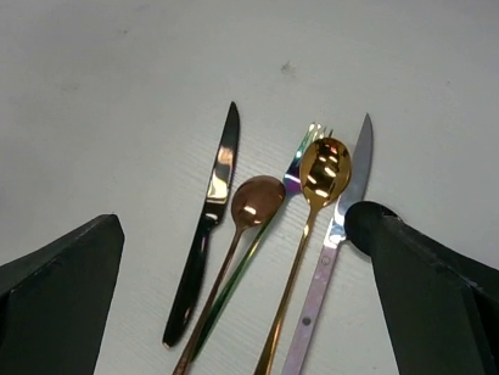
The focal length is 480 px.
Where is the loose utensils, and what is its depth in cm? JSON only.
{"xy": [323, 172], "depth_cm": 37.2}
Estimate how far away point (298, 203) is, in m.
0.386
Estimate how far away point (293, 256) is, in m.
0.368
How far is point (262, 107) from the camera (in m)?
0.435
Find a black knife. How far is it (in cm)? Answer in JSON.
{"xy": [208, 216], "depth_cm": 39.5}
